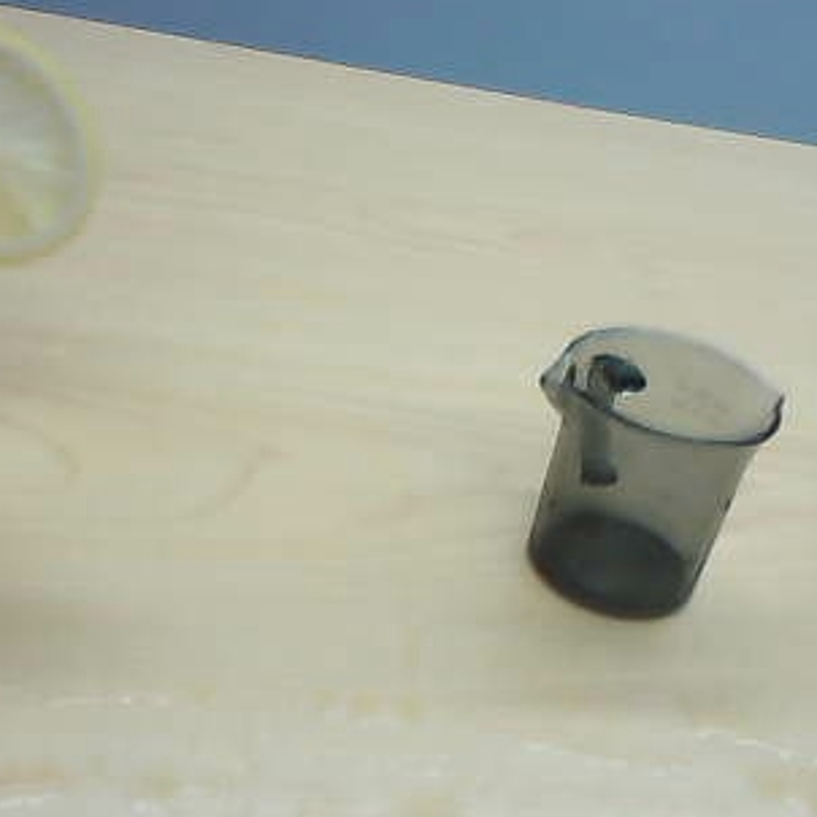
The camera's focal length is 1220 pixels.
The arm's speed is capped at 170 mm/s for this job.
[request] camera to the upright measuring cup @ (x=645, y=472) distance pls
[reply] Somewhere near 12.1 in.
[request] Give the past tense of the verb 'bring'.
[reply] The past tense of 'bring' is 'brought'.
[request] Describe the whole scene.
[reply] A translucent dark grey measuring cup stands on a pale, wood-grained surface. Part of a round, pale yellow item that looks like a citrus slice shows at the left edge. A plain blue area fills the top right beyond the surface.
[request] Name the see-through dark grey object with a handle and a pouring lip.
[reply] It is a small measuring cup.
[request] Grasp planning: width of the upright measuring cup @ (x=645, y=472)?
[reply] 2.0 in wide.
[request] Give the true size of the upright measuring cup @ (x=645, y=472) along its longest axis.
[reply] Roughly 3.2 in.
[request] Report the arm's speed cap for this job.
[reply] The arm's speed is capped at 170 mm/s.
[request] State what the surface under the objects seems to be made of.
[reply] Light wood or wood-look laminate.
